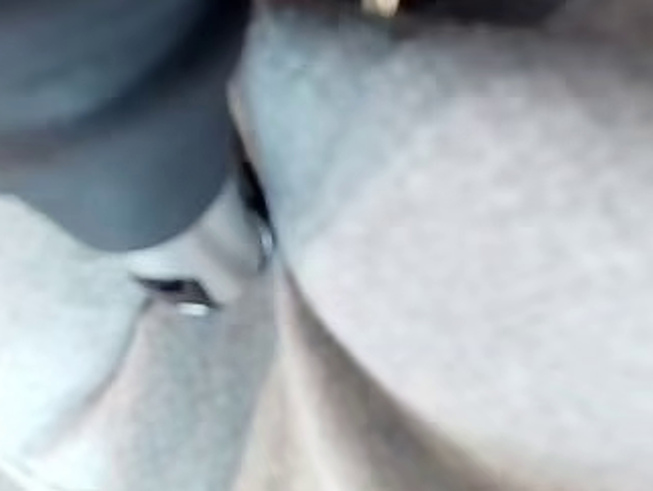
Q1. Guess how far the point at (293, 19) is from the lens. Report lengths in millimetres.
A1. Maybe 96 millimetres.

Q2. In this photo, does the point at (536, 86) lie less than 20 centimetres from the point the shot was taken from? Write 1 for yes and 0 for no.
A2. 1

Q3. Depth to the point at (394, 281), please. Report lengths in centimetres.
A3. Approximately 10.7 centimetres.

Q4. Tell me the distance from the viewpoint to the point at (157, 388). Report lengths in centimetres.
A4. It's roughly 12.5 centimetres from the lens.

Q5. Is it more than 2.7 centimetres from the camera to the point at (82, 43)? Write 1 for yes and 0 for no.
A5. 1

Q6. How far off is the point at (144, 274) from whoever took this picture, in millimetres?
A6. Approximately 108 millimetres.

